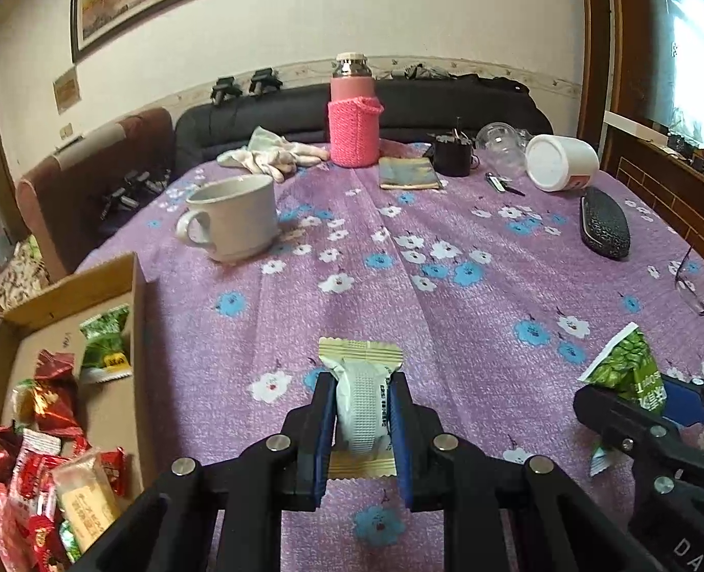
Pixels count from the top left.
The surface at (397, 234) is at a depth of 29.8 centimeters.
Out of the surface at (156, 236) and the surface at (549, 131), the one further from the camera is the surface at (549, 131).
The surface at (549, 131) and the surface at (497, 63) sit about 44.6 centimeters from each other.
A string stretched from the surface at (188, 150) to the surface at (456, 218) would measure 147.9 centimeters.
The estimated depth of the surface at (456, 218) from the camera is 31.7 centimeters.
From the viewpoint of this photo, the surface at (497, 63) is 118.8 centimeters away.
